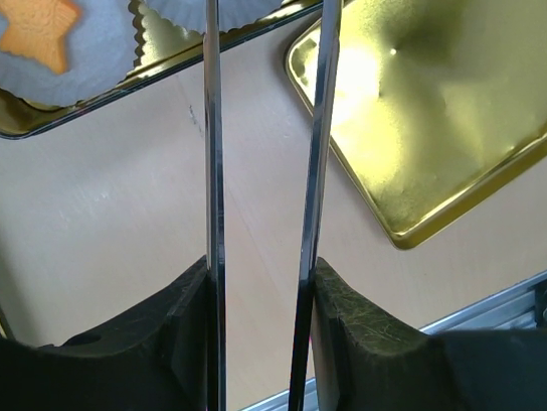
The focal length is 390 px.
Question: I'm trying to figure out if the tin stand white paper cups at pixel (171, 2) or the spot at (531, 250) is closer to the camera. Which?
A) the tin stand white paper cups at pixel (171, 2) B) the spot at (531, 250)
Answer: A

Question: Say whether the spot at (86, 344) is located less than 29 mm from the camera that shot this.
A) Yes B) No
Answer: B

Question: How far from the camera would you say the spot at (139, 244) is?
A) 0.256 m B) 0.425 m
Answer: A

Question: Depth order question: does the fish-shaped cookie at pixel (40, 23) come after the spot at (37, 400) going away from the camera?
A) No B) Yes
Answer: B

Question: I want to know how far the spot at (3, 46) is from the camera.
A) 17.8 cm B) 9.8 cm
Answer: A

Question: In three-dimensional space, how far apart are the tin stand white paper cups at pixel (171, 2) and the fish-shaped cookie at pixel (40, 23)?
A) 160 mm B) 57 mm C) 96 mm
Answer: B

